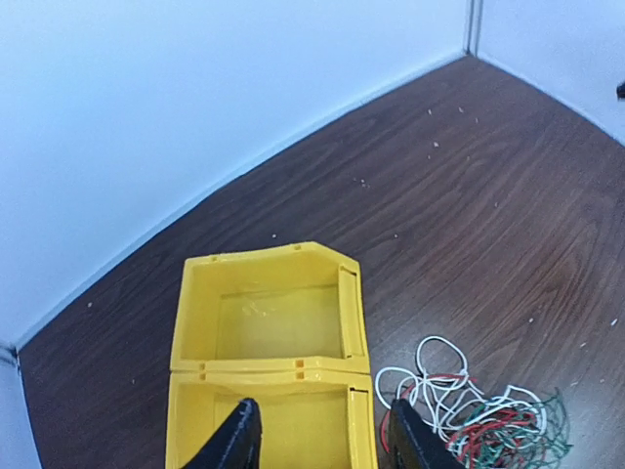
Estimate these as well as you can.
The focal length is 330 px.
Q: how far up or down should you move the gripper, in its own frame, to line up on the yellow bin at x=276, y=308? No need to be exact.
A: down 13 centimetres
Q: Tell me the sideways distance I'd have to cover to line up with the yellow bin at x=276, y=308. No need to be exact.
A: left 5 centimetres
